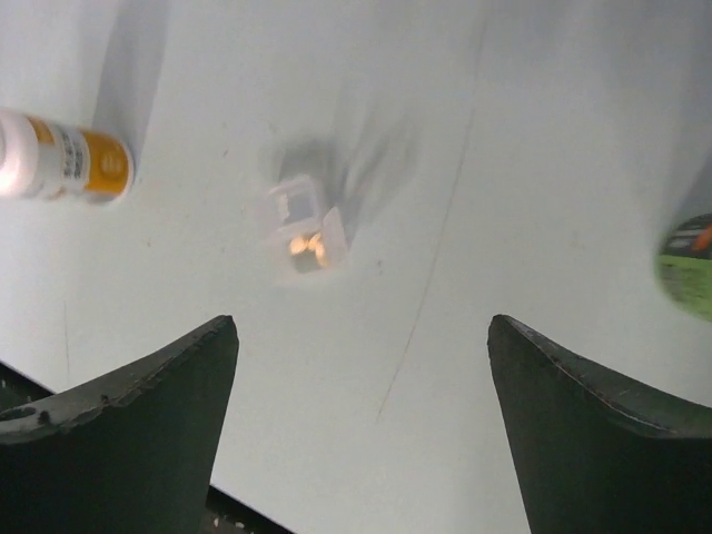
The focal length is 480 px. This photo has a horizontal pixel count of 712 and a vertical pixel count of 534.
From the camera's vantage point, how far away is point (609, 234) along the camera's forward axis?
0.238m

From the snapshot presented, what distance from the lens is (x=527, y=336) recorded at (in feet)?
0.384

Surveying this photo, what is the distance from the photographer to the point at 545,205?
0.813 feet

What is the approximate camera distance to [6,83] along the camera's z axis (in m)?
0.378

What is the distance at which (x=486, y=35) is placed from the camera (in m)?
0.254

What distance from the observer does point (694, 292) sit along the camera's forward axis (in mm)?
180

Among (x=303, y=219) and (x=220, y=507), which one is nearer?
(x=303, y=219)

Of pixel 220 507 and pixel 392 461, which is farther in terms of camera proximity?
pixel 220 507

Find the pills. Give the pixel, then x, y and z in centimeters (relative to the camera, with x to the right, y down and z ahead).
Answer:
(307,245), at (-2.9, -1.3, 29.1)

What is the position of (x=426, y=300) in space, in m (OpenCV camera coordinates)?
(0.040, 0.019, 0.272)

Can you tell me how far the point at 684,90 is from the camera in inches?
8.82

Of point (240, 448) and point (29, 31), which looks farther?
point (29, 31)

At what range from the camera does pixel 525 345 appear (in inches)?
4.50

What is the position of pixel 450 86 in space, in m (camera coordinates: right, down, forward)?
(0.052, -0.099, 0.262)

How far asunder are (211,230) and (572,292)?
224 mm

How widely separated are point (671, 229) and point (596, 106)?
0.234ft

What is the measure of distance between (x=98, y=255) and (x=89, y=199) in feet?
0.161

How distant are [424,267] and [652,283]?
11.5cm

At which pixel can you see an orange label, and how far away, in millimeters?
[108,162], 317 millimeters
